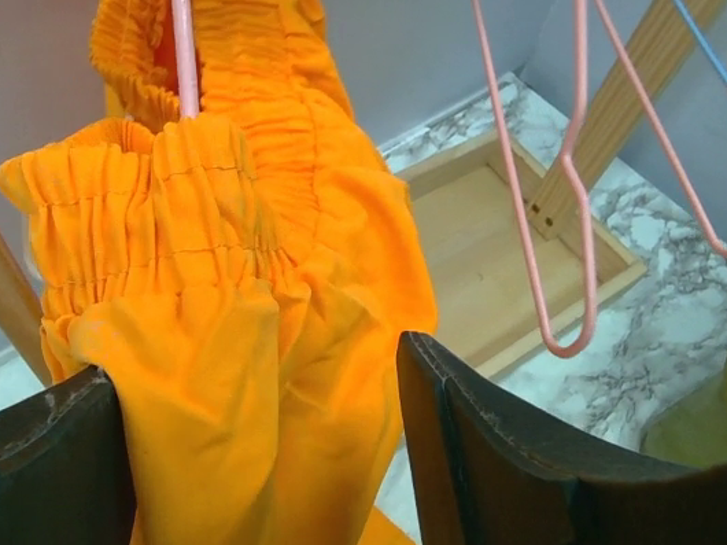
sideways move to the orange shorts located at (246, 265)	Left 0.7 cm
